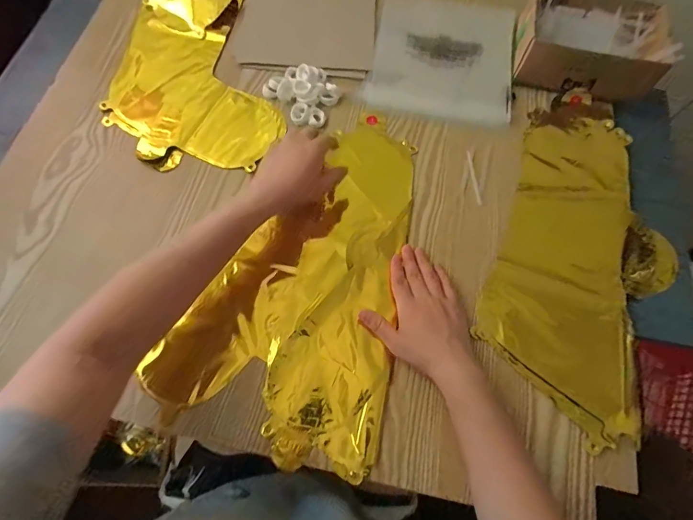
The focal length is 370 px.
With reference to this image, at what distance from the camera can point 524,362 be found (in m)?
0.41

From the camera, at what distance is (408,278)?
42.1 cm

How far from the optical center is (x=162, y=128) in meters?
0.51

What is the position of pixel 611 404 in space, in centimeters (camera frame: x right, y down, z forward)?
(28.0, 15.3, 39.0)

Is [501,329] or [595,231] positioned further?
[595,231]

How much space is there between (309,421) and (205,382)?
0.389 feet

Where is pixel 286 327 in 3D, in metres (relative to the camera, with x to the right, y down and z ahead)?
(-0.067, 0.076, 0.413)

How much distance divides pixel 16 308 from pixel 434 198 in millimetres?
514

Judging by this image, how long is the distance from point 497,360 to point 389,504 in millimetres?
253

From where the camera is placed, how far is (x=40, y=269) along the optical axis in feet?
1.44

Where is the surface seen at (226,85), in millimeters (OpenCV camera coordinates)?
(-177, -257, 543)

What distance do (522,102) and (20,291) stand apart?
0.70m

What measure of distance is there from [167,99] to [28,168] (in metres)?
0.20

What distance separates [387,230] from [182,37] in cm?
44.9

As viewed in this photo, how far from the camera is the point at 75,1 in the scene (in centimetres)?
63.8

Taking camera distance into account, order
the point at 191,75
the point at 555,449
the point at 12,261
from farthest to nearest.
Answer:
the point at 191,75 > the point at 12,261 > the point at 555,449

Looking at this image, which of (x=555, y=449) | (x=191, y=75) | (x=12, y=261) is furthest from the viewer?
(x=191, y=75)

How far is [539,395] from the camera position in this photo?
39.7 centimetres

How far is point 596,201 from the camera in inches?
19.80

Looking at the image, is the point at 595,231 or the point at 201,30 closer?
the point at 595,231

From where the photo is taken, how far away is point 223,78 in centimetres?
54.7

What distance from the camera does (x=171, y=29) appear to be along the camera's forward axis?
22.86 inches

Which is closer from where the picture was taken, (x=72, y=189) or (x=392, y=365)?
(x=392, y=365)
